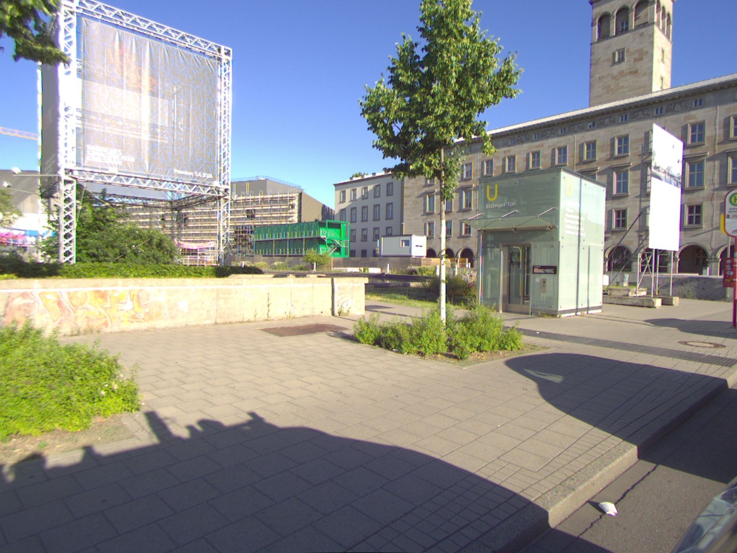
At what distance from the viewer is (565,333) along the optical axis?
386 inches

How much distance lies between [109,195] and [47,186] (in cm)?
292

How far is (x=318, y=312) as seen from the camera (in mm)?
11180

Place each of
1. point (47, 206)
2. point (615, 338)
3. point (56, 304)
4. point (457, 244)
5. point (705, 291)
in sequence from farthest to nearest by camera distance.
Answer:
1. point (457, 244)
2. point (705, 291)
3. point (47, 206)
4. point (615, 338)
5. point (56, 304)

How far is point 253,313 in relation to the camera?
1000 centimetres

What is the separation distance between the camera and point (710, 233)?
47.4 meters

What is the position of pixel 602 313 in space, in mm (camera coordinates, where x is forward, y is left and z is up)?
(14354, -7265, -1093)

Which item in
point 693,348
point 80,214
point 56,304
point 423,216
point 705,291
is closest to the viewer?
point 56,304

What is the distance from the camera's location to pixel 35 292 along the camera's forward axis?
731cm

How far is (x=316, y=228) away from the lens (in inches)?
3013

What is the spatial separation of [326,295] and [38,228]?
12513mm

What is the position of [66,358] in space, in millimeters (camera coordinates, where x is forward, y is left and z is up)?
(5834, 3890, -1017)

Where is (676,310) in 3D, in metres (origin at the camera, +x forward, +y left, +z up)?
(16.13, -10.74, -1.14)

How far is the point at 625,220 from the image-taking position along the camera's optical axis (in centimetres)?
5355

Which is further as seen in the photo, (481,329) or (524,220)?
(524,220)

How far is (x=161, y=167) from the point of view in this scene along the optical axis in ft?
48.8

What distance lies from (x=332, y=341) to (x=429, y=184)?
69266mm

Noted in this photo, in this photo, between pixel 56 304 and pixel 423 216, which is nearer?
pixel 56 304

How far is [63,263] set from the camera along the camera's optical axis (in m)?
14.8

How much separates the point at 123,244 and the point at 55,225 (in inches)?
104

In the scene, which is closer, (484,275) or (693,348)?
(693,348)

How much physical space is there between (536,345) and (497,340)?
4.11 ft

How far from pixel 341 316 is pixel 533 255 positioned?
257 inches
